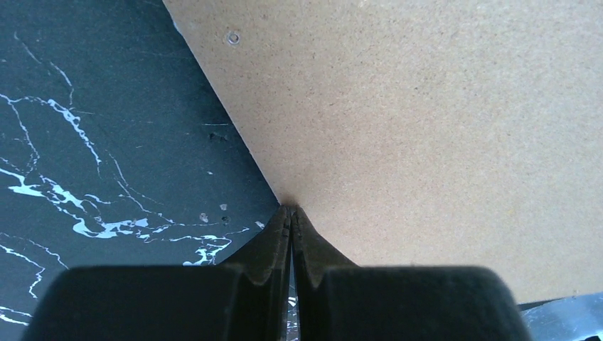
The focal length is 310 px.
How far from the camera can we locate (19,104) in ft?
0.30

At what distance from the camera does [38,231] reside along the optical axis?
132 millimetres

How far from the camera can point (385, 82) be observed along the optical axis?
10.7 centimetres

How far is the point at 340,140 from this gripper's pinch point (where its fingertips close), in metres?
0.05

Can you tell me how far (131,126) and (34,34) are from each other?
1.36 inches

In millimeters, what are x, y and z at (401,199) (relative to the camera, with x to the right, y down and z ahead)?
(53, 13, 154)

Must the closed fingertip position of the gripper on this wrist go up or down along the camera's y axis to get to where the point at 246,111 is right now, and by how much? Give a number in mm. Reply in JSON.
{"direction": "up", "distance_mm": 39}

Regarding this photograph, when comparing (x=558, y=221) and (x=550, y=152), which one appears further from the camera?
(x=558, y=221)

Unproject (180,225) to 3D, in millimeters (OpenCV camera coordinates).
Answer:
(-55, 25, 146)

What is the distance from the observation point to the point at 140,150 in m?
0.11

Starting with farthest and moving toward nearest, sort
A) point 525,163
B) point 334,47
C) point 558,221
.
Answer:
point 558,221
point 525,163
point 334,47

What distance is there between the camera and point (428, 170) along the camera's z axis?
14.2 cm

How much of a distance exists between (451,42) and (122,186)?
0.13m

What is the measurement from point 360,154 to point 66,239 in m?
0.14

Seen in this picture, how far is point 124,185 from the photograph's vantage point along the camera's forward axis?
0.400 ft

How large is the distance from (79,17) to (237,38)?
41 millimetres

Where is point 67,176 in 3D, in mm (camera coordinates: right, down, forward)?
(-86, 1, 114)

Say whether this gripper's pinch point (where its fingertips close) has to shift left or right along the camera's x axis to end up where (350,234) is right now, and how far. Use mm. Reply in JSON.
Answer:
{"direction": "right", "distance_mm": 32}

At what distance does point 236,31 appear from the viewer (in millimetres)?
88

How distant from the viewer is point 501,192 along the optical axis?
0.16 meters

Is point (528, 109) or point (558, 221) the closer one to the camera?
point (528, 109)

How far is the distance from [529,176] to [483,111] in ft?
0.19

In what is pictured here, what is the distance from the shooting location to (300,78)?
0.10 meters

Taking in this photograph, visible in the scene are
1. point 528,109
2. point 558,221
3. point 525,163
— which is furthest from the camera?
point 558,221

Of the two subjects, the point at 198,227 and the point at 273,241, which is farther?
the point at 198,227

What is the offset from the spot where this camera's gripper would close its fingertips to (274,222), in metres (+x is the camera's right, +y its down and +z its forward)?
(-0.006, 0.001, -0.033)

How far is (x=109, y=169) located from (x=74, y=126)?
21 millimetres
